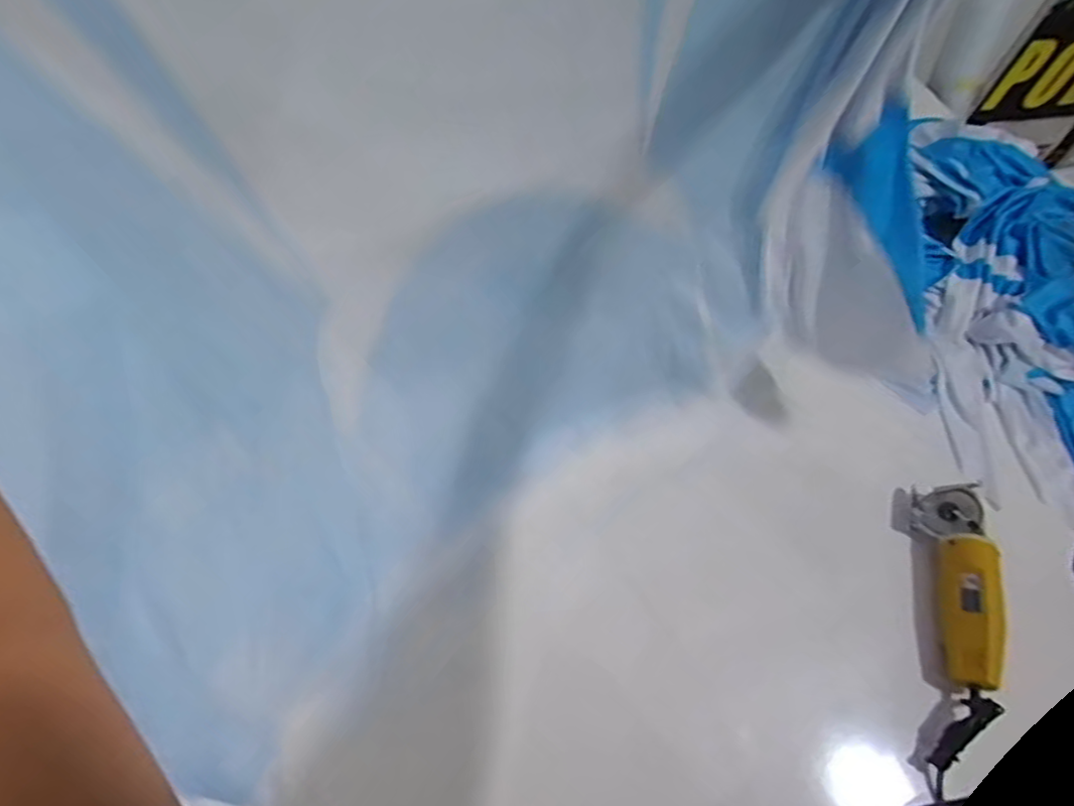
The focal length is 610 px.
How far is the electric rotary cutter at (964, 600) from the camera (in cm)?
74.4
